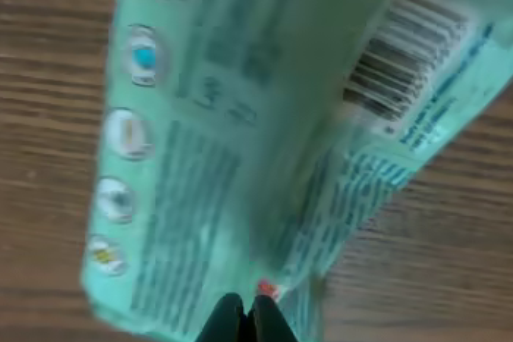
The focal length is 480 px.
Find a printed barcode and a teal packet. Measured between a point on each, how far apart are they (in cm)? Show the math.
Printed barcode: pixel (416, 41), depth ≈ 9.7 cm
Teal packet: pixel (326, 30), depth ≈ 9.8 cm
Difference across the image ≈ 1.9 cm
Depth difference = 9.8 − 9.7 = 0.1 cm
Distance = √(difference across the image² + depth difference²) = √(1.9² + 0.1²) = 1.9 cm
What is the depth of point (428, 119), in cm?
10.8
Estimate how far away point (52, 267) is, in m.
0.167
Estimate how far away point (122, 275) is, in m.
0.147
